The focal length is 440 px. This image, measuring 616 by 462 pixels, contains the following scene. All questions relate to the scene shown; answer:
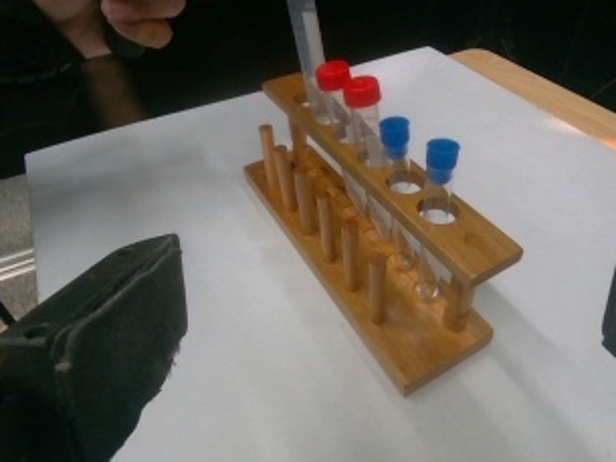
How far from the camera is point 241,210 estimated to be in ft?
1.239

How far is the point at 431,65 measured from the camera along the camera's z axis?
0.551 m

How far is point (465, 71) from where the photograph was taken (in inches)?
20.99

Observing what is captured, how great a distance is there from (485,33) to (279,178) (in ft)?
4.674

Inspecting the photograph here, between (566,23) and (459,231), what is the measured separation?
4.853 ft

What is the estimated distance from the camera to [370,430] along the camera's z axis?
0.237m

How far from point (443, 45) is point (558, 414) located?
1540mm

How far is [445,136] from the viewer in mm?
435

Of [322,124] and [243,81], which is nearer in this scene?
[322,124]

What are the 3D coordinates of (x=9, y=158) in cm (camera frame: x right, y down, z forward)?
(-90.4, -22.2, 141.7)

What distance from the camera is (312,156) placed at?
39.9cm

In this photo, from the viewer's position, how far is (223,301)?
1.018 feet

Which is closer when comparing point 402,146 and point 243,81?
point 402,146

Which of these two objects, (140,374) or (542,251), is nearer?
(140,374)

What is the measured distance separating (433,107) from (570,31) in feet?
3.943

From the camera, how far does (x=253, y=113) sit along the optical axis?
49.4 centimetres

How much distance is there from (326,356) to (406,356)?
51 mm

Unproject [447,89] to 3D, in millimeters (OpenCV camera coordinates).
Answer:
(165, -167, 503)

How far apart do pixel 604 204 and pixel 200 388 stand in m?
0.340

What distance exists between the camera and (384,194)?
24.6cm

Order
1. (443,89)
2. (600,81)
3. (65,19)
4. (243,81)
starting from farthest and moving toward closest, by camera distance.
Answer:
(600,81), (243,81), (443,89), (65,19)

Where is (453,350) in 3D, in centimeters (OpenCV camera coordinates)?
(8.5, 6.9, 24.9)

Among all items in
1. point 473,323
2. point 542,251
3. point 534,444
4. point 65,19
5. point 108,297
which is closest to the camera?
point 108,297
